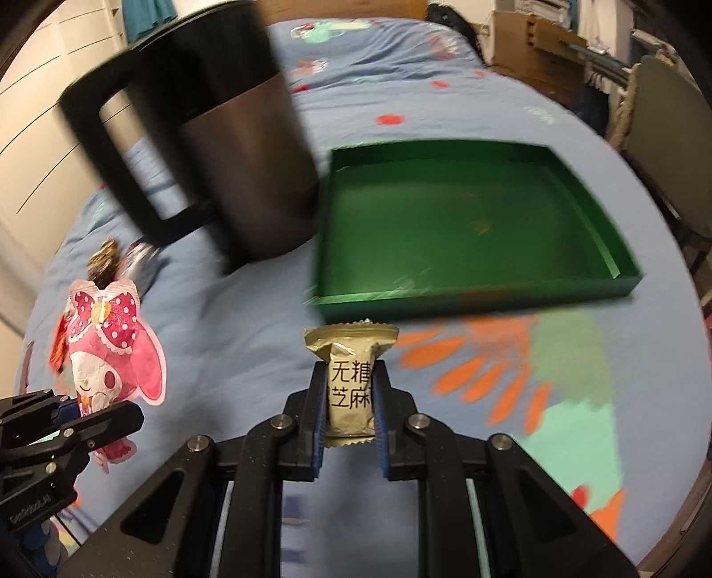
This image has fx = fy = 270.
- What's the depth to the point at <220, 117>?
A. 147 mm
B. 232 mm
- A. 147 mm
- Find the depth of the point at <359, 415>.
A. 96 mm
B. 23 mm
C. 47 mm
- A. 96 mm
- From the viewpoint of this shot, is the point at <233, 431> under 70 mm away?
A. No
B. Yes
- A. No
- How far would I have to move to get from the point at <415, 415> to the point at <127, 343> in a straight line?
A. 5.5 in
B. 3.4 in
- A. 5.5 in
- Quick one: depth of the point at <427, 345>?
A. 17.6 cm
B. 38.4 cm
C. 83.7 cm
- A. 17.6 cm
